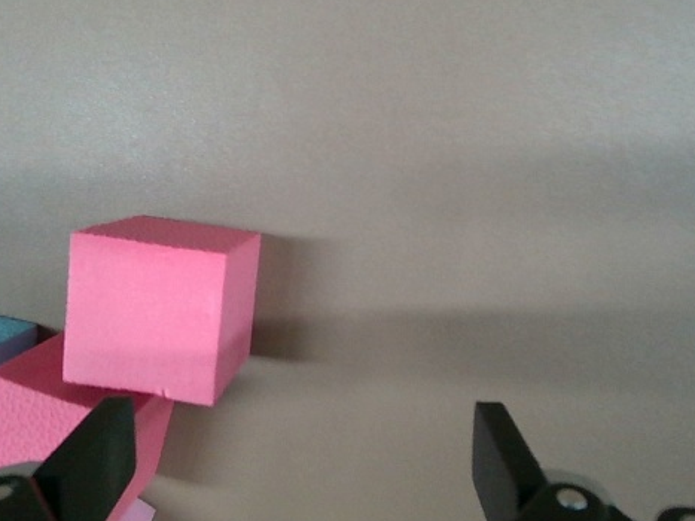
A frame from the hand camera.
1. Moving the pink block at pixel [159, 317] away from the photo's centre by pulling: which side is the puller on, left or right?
left
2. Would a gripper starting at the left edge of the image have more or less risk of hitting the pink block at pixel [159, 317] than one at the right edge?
more
